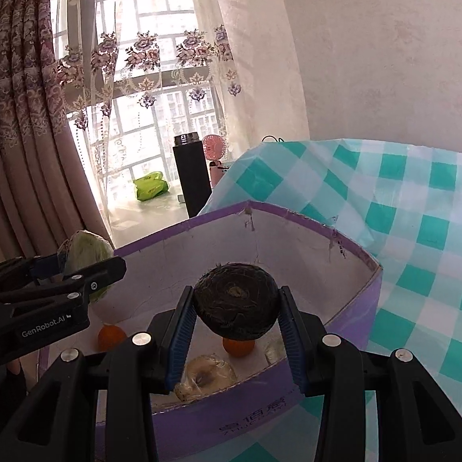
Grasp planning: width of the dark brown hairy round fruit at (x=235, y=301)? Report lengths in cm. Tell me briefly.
The true width of the dark brown hairy round fruit at (x=235, y=301) is 3.9 centimeters.
